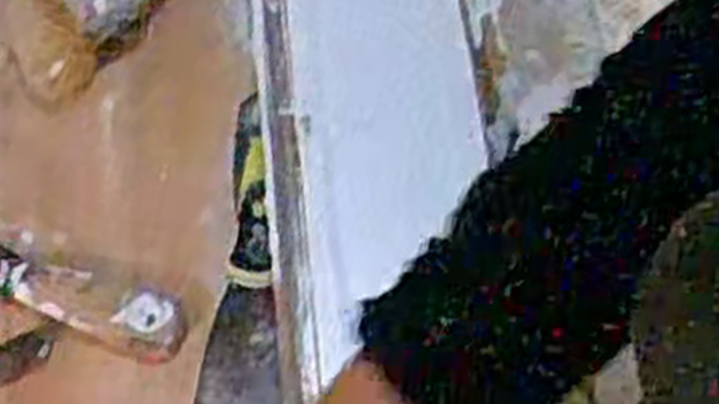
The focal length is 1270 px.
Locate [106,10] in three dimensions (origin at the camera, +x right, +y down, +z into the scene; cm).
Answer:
(-14.2, -10.8, 71.2)

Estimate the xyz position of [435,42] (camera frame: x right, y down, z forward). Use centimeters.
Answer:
(4.0, -8.3, 66.2)

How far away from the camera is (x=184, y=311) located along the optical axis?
0.635 m

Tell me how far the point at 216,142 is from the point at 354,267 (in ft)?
0.458

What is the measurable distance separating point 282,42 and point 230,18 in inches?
2.33

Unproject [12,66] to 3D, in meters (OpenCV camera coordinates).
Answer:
(-0.200, -0.078, 0.731)

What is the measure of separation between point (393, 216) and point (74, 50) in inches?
8.55

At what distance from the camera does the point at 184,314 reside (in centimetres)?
63.4

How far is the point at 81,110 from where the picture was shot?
70.8 cm

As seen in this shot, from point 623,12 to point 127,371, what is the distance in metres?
1.084

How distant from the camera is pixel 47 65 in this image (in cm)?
70.1

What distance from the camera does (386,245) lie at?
1.946 ft

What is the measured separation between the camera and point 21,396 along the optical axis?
63.1cm

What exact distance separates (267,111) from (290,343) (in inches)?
4.85

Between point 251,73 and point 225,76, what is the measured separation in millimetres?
19

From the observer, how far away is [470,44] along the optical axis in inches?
26.23

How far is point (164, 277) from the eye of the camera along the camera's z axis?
0.647 meters

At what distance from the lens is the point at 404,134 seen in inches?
24.81
